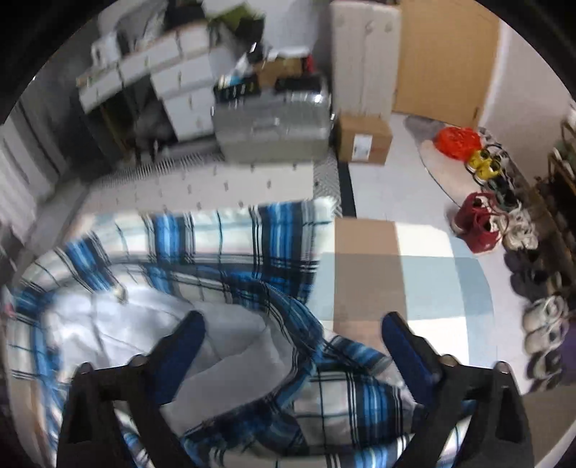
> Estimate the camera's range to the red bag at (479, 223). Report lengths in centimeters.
57.3 cm.
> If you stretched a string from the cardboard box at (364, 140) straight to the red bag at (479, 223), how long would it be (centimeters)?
55.6 cm.
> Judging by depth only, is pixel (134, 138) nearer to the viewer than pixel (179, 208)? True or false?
False.
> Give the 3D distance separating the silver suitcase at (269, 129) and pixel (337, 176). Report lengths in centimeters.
32.8 cm.
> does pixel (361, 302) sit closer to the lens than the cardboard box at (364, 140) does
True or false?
True.
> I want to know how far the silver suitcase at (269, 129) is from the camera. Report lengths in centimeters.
76.6 cm.
